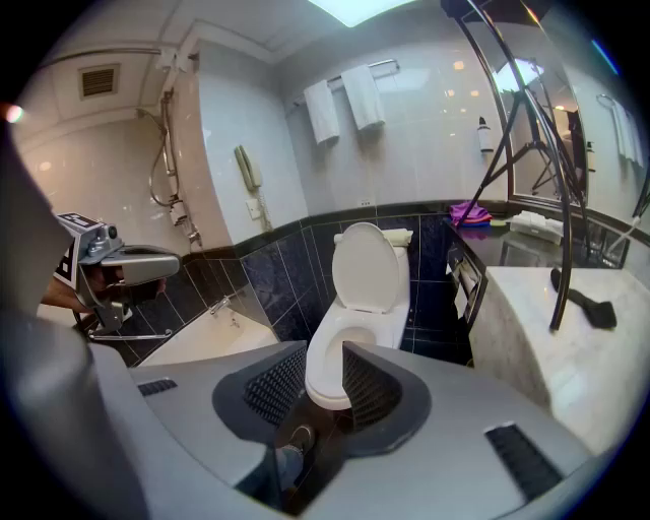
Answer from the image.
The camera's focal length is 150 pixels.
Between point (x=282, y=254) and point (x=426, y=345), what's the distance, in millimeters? 1103 millimeters
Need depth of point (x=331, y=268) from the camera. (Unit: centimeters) 116.5 centimeters
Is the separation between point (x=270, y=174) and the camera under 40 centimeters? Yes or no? no
